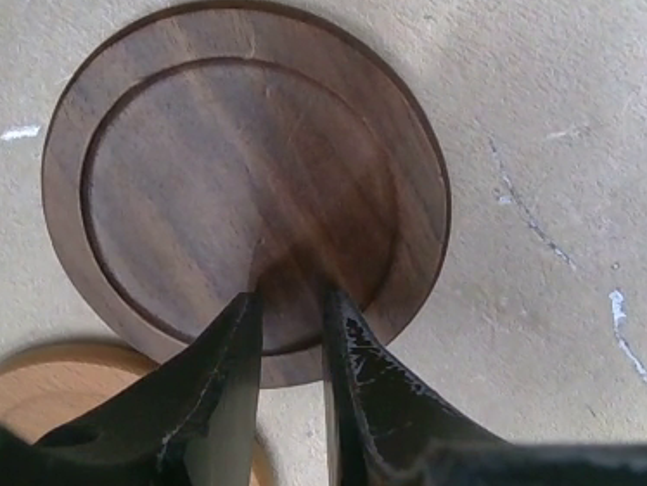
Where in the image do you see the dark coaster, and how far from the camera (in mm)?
(236, 172), 145 mm

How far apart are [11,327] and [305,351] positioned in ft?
0.251

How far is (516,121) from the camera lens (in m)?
0.137

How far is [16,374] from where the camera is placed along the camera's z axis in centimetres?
17.0

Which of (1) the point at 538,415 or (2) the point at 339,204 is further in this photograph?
(1) the point at 538,415

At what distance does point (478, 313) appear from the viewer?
157mm

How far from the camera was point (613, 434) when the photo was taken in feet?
0.113

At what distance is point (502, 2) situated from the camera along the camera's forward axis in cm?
12.8

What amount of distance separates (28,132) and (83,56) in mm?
23

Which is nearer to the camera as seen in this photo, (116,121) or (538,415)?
(116,121)

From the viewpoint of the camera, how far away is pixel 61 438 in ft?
0.244

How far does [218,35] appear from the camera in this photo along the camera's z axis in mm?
134

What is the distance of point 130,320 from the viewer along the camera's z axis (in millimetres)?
163

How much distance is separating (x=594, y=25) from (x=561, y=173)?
0.031 m

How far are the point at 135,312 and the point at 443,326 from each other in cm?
7.3

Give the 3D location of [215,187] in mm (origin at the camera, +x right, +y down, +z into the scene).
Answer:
(-24, -12, 147)

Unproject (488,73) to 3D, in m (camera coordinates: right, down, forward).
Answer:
(0.033, -0.034, 0.134)
